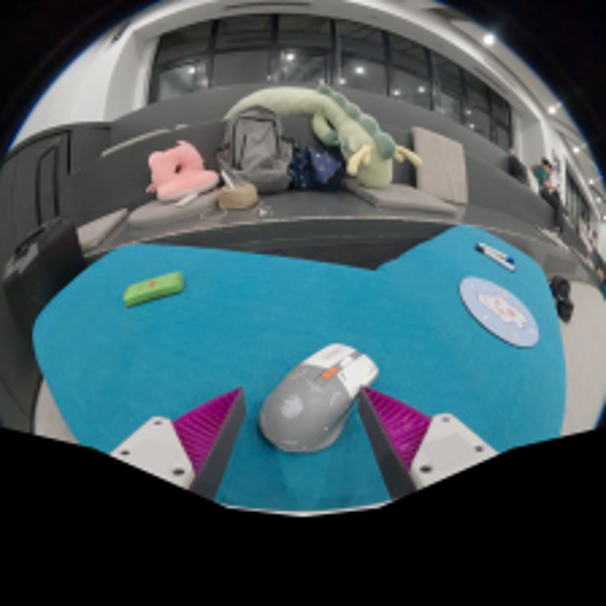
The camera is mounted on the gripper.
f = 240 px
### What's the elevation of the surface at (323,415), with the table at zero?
5.0cm

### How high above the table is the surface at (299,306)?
0.0cm

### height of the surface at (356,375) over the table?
5.2cm

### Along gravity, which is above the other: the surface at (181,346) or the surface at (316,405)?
The surface at (316,405)

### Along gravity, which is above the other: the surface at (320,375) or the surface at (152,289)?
The surface at (320,375)

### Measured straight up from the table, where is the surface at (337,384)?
5.7cm

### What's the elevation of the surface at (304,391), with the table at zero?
5.8cm

